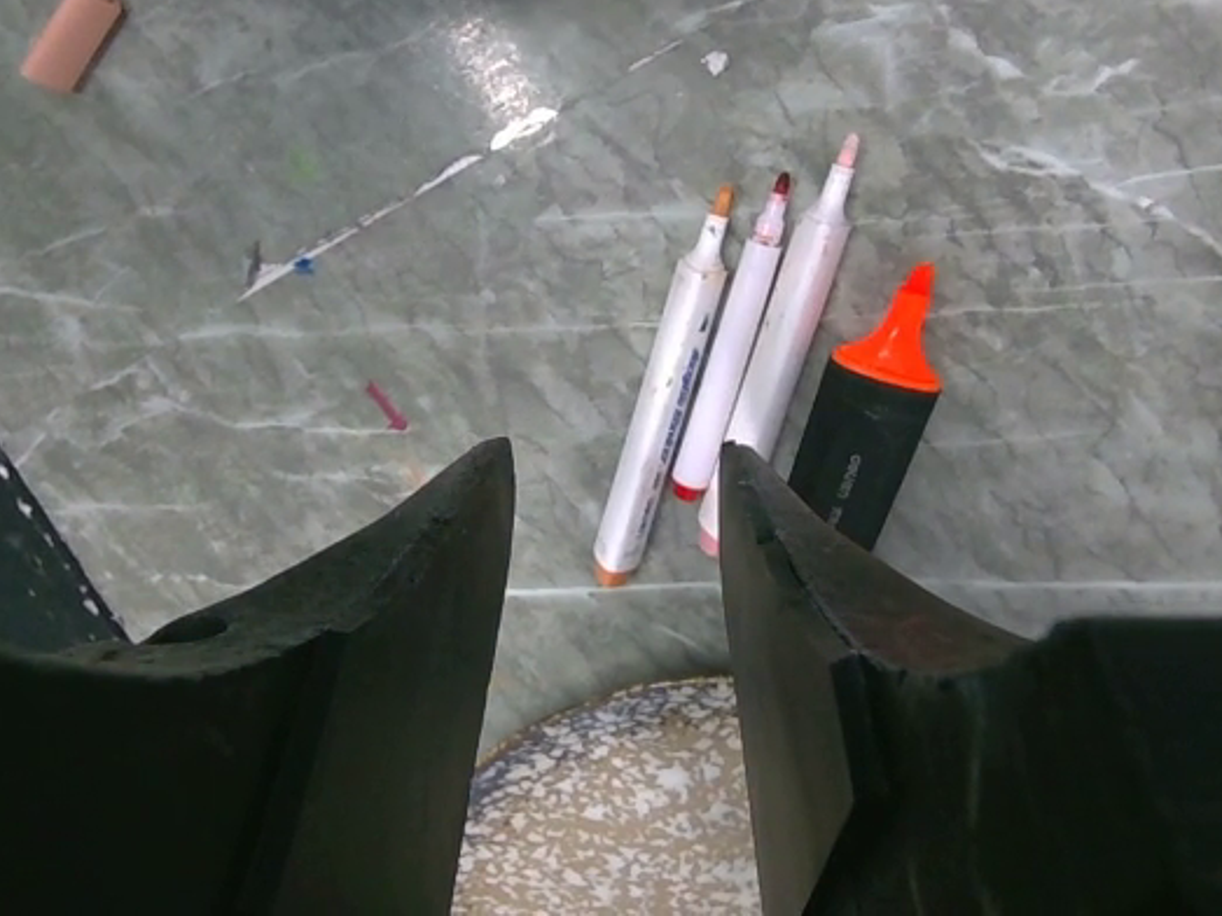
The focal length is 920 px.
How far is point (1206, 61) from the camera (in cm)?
20.0
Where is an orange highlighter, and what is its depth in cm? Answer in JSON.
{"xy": [877, 389], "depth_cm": 21.6}
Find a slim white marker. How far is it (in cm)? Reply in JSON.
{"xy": [681, 344], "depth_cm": 22.9}
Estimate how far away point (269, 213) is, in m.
0.251
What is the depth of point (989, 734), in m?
0.041
